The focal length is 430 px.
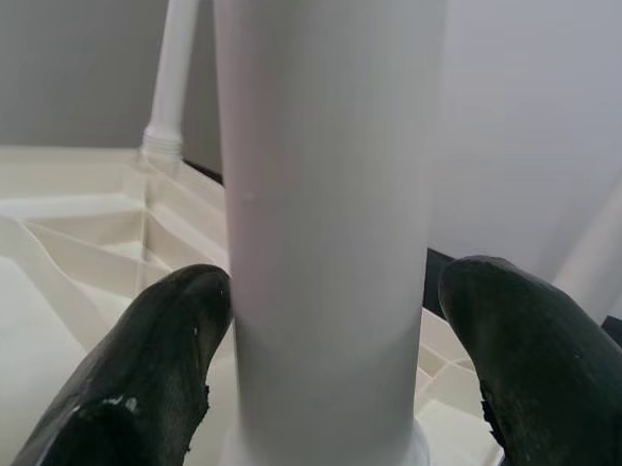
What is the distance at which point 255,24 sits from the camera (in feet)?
0.22

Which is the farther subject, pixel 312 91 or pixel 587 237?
pixel 587 237

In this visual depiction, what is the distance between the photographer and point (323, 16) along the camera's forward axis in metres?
0.06

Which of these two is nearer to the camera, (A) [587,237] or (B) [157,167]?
(A) [587,237]

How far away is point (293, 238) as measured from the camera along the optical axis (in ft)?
0.25

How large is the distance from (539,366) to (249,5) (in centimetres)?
7.2

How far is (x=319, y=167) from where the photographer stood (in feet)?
0.23

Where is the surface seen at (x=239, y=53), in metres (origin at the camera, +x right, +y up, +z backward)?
(-0.012, 0.030, -0.071)

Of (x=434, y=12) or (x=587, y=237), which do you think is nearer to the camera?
(x=434, y=12)

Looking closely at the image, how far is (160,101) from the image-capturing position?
49.2 cm

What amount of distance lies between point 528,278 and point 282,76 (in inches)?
2.15

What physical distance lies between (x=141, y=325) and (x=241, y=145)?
34 millimetres

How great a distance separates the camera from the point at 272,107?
7.0cm

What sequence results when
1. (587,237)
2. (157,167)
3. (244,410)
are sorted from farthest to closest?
(157,167), (587,237), (244,410)

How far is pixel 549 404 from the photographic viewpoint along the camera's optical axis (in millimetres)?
64

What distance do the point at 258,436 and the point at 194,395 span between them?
0.092 feet

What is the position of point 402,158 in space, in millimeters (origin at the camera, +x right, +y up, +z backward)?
(16, 13, -74)

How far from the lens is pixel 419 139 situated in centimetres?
7.6

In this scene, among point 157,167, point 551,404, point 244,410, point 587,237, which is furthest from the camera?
point 157,167

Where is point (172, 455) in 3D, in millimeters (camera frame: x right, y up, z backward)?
(-21, -35, -66)

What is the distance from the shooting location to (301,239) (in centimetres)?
7.5

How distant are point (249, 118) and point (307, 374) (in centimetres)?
4.8
